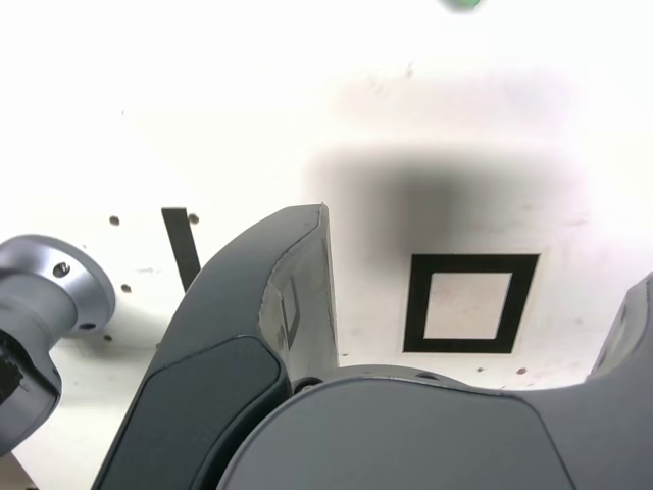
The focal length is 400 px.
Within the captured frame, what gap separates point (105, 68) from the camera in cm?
25.2

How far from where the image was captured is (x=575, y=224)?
28.7 centimetres

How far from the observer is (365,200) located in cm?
28.8

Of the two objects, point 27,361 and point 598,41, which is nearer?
point 598,41

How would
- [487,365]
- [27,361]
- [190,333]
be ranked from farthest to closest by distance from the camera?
[487,365], [27,361], [190,333]

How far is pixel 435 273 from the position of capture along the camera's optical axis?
1.039 ft

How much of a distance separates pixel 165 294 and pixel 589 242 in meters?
0.34

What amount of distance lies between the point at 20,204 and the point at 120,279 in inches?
3.66

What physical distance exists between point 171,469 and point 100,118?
27.5 cm

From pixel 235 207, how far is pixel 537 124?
0.700 feet

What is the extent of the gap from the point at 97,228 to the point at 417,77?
0.26m

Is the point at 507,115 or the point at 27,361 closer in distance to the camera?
the point at 507,115

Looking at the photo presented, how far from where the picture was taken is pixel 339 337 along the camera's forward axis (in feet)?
1.18

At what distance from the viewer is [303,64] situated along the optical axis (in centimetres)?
24.4

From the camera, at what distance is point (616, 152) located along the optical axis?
259 millimetres

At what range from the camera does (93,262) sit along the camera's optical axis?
0.33 m

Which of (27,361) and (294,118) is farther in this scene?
(27,361)

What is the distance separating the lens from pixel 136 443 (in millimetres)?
60

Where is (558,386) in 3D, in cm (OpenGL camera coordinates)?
(22.4, -13.4, -37.6)

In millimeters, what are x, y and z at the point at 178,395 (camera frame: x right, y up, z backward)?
(-24, -25, -66)

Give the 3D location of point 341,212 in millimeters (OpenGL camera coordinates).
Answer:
(13, 24, -294)

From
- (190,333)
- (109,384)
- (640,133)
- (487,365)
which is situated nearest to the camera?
(190,333)

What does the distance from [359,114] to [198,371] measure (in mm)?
220
